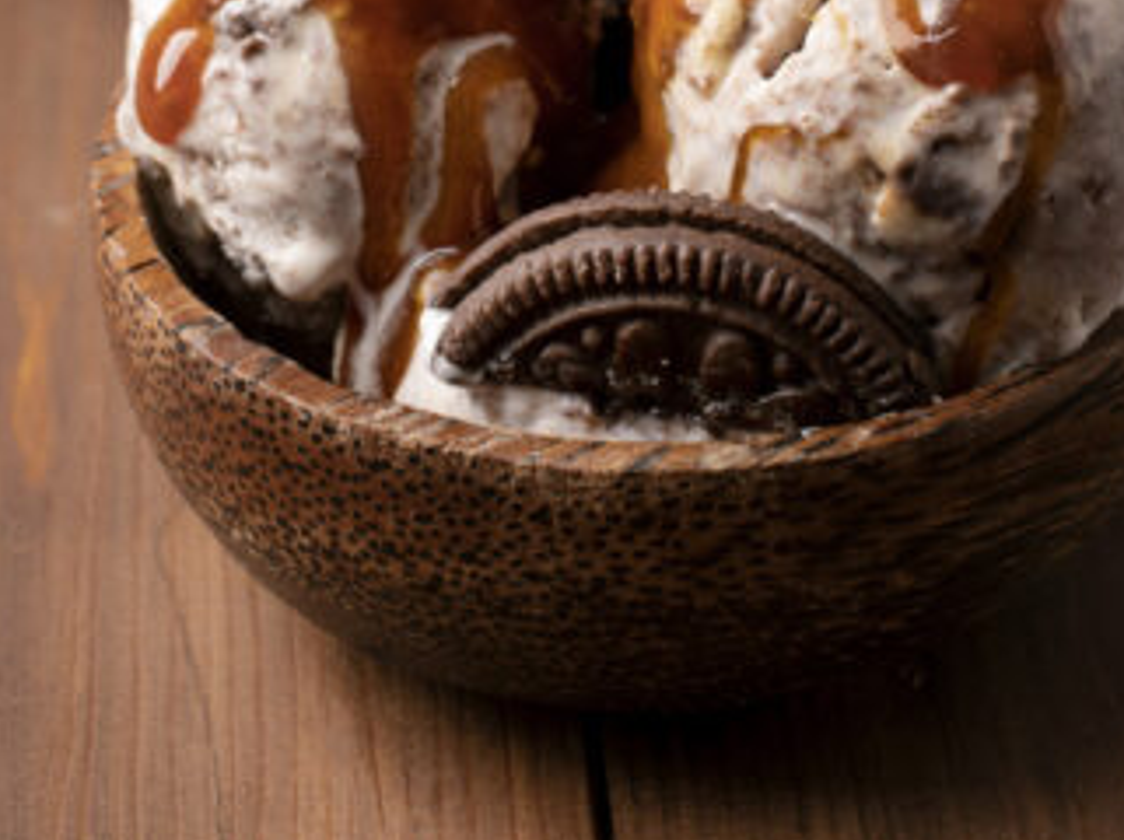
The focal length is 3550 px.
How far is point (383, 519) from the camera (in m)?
0.31
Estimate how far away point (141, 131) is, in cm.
33.8
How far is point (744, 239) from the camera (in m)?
0.31
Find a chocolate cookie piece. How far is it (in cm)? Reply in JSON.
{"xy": [684, 316], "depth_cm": 30.9}
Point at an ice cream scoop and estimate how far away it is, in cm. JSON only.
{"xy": [358, 40], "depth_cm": 33.0}
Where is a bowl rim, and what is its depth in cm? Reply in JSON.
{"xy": [583, 453], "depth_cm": 30.6}
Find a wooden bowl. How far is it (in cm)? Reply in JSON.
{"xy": [639, 509], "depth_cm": 30.5}
